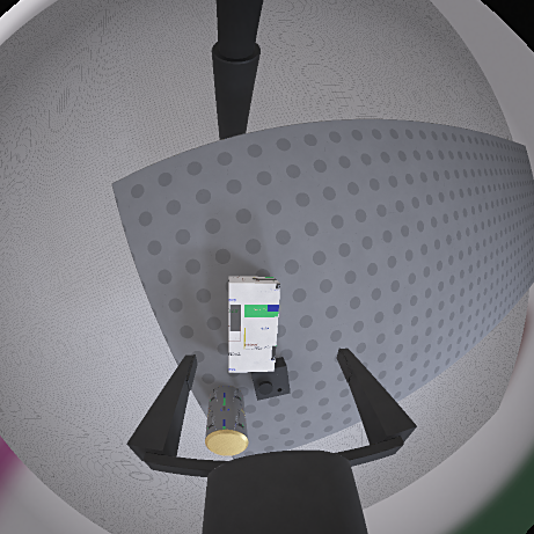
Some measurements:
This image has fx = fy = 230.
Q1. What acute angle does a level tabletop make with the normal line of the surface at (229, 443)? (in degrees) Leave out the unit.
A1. 90

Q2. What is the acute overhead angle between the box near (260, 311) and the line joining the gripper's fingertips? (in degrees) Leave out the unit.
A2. 86

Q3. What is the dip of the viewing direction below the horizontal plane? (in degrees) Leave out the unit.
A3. 79

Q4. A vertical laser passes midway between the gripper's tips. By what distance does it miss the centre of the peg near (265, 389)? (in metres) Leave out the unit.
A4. 0.163

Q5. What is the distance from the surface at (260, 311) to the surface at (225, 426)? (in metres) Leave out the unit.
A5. 0.179

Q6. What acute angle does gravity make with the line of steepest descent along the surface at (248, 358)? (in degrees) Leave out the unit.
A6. 90

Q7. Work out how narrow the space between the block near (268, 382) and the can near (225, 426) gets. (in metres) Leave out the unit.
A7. 0.025

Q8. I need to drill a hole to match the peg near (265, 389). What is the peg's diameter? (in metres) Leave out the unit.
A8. 0.025

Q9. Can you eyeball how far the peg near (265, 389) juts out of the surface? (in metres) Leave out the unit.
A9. 0.008

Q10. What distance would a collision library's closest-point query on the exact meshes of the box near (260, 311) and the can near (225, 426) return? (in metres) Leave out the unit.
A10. 0.063

